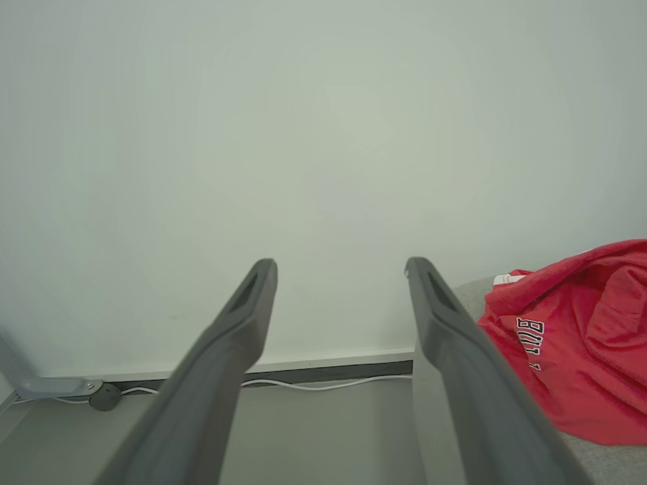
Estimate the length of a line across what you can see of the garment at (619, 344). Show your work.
Real size ~ 13.0 cm
Endpoints: (619, 242), (619, 444)
Size in the image = 444 - 242 = 202 px
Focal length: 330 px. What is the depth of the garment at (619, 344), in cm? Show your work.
Depth = focal length * real size / size in the image = 330 * 13.0 / 202 = 21.2 cm
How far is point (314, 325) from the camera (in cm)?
63.5
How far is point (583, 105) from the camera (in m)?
0.454
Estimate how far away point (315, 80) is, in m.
0.454
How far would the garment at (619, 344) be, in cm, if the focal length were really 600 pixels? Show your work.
Depth = focal length * real size / size in the image = 600 * 13.0 / 202 = 38.6 cm
